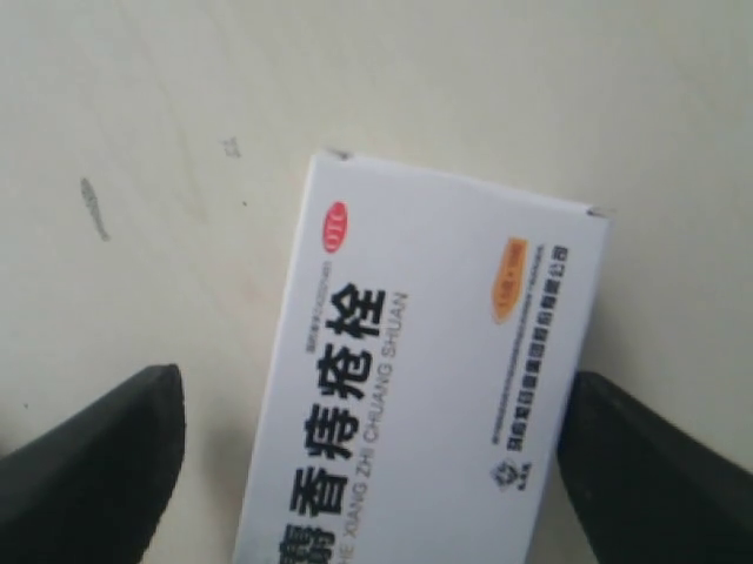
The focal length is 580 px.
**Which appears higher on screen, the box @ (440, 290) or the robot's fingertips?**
the box @ (440, 290)

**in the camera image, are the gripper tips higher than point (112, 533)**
yes

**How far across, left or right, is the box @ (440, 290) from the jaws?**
right 1.1 centimeters

